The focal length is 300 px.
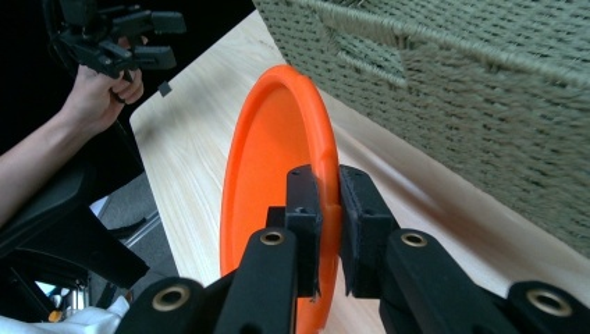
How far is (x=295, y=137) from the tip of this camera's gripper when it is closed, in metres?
0.082

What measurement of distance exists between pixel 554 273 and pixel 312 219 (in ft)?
0.625

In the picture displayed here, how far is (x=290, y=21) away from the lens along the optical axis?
1.009ft

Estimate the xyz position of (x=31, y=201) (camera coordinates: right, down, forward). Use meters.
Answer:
(-0.375, 0.049, 0.428)

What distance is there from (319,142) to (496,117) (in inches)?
4.66

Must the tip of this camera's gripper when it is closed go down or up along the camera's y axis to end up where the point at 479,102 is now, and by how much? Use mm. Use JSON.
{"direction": "up", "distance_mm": 42}

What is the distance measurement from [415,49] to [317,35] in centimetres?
12.0

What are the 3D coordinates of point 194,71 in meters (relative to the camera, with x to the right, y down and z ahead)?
(-0.185, -0.175, 0.556)

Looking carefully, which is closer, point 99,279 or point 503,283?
point 503,283

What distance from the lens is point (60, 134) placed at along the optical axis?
40.8 cm

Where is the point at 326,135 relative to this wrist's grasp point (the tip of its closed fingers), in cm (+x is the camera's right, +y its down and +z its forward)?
(0.2, -1.7, -0.7)

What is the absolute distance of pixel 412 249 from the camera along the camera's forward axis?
0.065m

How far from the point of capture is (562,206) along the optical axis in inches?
6.50

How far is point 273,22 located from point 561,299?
1.171ft

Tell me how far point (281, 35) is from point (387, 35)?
7.69 inches

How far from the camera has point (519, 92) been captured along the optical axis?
139mm

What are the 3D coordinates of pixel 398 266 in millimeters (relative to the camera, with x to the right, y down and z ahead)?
(22, 21, 63)

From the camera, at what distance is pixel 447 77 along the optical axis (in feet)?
0.567

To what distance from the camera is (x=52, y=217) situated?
420 mm

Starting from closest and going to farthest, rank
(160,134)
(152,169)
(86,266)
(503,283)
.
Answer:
(503,283)
(152,169)
(160,134)
(86,266)

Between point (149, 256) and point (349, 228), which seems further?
point (149, 256)

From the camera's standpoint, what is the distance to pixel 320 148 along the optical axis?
102 millimetres

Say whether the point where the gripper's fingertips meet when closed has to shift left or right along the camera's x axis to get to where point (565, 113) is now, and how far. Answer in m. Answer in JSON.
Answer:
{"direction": "right", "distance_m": 0.107}

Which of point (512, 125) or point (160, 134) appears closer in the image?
point (512, 125)

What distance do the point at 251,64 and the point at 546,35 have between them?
361 mm

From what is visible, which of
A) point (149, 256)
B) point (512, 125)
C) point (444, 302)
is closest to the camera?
point (444, 302)

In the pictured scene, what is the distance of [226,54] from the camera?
53.2cm
